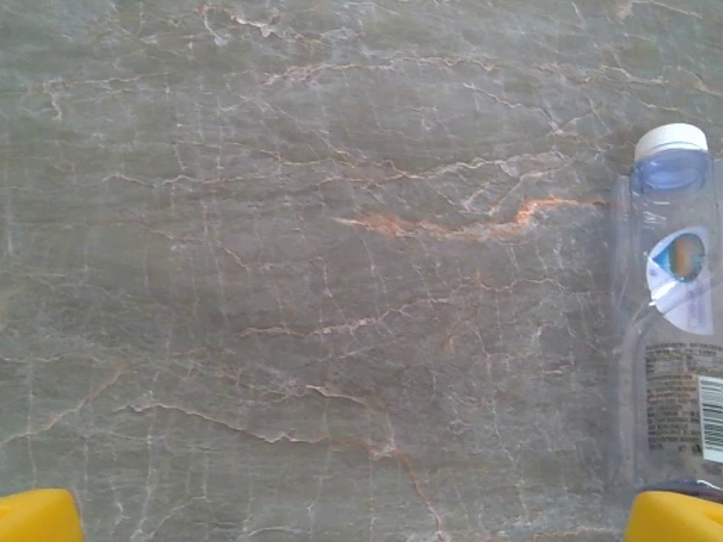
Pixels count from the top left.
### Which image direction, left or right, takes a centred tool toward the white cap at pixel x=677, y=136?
right

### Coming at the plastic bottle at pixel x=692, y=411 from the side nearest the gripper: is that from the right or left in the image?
left

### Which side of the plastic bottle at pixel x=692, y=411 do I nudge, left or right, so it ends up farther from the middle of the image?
left

